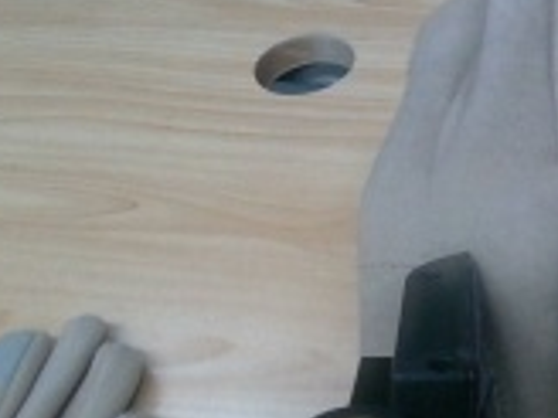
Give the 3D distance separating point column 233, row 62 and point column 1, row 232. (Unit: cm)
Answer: 13.6 cm
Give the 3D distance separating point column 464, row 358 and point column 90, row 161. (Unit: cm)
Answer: 31.2 cm
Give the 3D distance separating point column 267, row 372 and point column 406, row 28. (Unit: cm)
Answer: 20.7 cm
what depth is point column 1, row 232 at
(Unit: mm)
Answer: 343 mm
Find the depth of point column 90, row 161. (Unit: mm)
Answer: 365 mm
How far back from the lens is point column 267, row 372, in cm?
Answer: 25.7 cm
